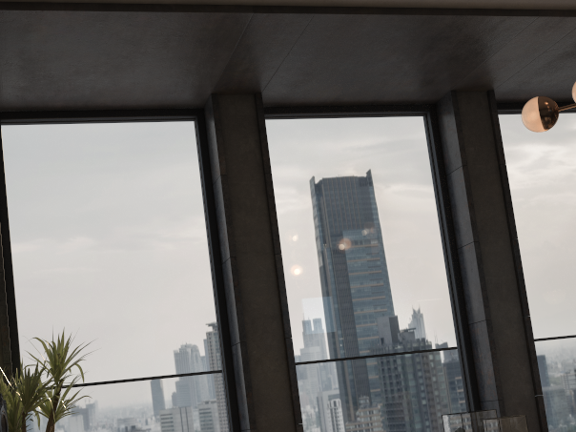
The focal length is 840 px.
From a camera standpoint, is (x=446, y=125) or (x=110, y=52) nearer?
(x=110, y=52)

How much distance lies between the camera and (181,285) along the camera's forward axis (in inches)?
237

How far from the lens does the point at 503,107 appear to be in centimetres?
720

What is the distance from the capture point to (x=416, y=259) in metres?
6.65

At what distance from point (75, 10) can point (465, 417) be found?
3.02m

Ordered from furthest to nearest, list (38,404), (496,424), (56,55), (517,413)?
(517,413) > (56,55) > (38,404) > (496,424)

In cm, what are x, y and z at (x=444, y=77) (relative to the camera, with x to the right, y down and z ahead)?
(116, -101, 651)

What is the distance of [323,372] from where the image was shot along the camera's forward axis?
6.18m

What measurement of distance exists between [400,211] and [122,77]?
240 centimetres

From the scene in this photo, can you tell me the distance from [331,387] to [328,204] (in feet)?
4.60

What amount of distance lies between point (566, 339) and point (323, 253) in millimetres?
2146

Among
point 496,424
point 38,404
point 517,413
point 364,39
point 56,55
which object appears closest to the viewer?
point 496,424

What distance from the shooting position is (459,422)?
13.6 ft

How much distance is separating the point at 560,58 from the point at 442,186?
1.24 m

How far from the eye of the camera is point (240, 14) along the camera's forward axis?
509 cm

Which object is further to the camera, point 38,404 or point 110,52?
point 110,52

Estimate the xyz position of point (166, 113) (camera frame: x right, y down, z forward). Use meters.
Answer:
(-0.90, -0.75, 6.29)

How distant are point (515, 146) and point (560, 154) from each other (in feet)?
1.38

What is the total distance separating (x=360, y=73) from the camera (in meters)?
6.21

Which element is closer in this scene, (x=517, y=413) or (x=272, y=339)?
(x=272, y=339)

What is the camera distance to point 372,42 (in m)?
5.73

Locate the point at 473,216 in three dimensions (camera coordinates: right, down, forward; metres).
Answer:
(1.41, 0.01, 6.55)

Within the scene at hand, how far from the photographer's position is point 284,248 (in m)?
6.34
